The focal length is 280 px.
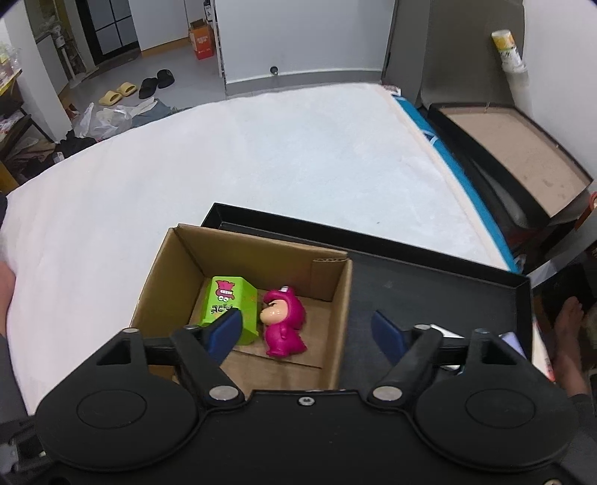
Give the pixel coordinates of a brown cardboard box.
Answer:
(336,295)

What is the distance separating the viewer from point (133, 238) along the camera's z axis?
1.079 ft

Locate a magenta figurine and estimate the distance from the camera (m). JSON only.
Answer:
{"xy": [284, 325], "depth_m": 0.234}

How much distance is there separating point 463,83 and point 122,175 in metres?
0.80

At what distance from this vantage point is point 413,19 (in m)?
0.90

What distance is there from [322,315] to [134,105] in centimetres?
172.1

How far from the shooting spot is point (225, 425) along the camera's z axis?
49 mm

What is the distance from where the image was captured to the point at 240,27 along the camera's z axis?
3.239ft

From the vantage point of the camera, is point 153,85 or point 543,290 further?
point 153,85

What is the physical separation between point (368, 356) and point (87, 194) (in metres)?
0.51

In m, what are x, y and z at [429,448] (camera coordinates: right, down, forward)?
(0.024, 0.039, 0.040)

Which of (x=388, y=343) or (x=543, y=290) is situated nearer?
(x=388, y=343)

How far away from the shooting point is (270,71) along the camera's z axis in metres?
1.23

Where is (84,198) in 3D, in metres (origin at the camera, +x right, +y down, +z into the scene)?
(-0.392, -0.086, 0.370)

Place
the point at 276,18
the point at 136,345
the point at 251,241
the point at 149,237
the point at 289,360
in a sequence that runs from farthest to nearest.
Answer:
the point at 276,18
the point at 149,237
the point at 289,360
the point at 251,241
the point at 136,345

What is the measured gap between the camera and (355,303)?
284mm

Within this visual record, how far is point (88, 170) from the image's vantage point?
405 millimetres

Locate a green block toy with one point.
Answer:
(227, 305)

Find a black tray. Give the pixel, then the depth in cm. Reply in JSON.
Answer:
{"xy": [429, 272], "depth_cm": 30.1}

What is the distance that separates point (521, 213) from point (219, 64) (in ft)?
5.21

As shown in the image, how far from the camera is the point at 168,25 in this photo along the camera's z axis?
60.72 inches

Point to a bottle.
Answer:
[508, 49]
